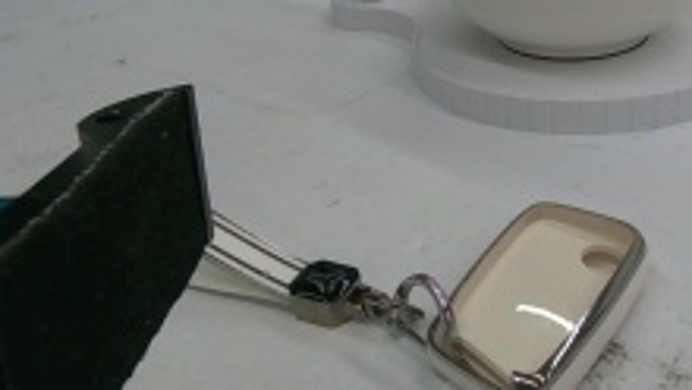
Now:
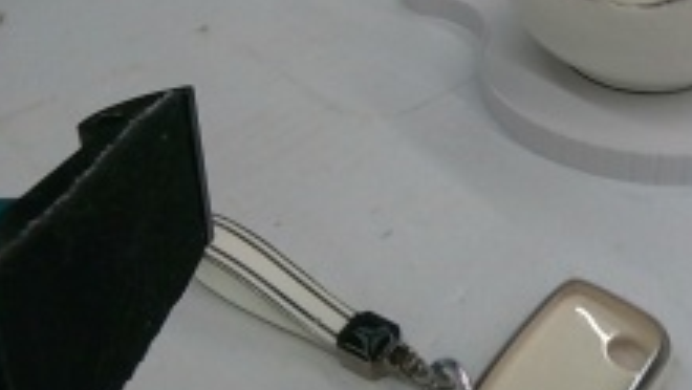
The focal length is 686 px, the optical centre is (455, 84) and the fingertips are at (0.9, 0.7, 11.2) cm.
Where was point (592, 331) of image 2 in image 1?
[563, 245]
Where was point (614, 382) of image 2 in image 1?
[592, 284]
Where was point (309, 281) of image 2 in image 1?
[257, 241]
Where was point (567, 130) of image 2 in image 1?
[512, 92]
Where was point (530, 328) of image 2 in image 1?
[499, 248]
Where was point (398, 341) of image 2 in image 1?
[357, 283]
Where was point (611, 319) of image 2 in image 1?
[580, 234]
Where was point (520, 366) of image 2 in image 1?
[493, 282]
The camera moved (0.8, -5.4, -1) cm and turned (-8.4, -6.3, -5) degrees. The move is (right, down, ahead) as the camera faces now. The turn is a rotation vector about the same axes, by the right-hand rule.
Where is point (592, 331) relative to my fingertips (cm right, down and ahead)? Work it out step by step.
In image 1: (563, 245)
Lens distortion: small
Corrected for the turn = (563, 245) rotated by (8.4, 6.3, 5) degrees = (628, 156)
Parallax in y = 156 − 331 = -175 px
Pixels from centre = 156 − 84 = 72 px
Depth = (focal length × move down − pixels from centre × move ahead) ÷ parallax = (686 × (-5.4) − 72 × (-1)) ÷ (-175) = (-3704.4 − (-72)) ÷ (-175) = -3632.4 ÷ (-175) = 20.8 cm
Right of the camera = (x − centre x) × depth ÷ focal length = (592 − 455) × 20.8 ÷ 686 = 4.2 cm
Down from the camera = (y − centre y) × depth ÷ focal length = (331 − 84) × 20.8 ÷ 686 = 7.5 cm
From the fingertips = (right, down, depth) − fingertips = (4.2, 7.5, 20.8) − (0.9, 0.7, 11.2) = (3.3, 6.8, 9.6) cm
Is that point where the fingertips would close? no
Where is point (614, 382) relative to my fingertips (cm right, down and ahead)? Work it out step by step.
In image 1: (592, 284)
Lens distortion: small
Corrected for the turn = (592, 284) rotated by (8.4, 6.3, 5) degrees = (653, 197)
Parallax in y = 197 − 382 = -185 px
Pixels from centre = 197 − 84 = 113 px
Depth = (focal length × move down − pixels from centre × move ahead) ÷ parallax = (686 × (-5.4) − 113 × (-1)) ÷ (-185) = (-3704.4 − (-113)) ÷ (-185) = -3591.4 ÷ (-185) = 19.4 cm
Right of the camera = (x − centre x) × depth ÷ focal length = (614 − 455) × 19.4 ÷ 686 = 4.5 cm
Down from the camera = (y − centre y) × depth ÷ focal length = (382 − 84) × 19.4 ÷ 686 = 8.4 cm
From the fingertips = (right, down, depth) − fingertips = (4.5, 8.4, 19.4) − (0.9, 0.7, 11.2) = (3.6, 7.7, 8.2) cm
Is that point where the fingertips would close? no
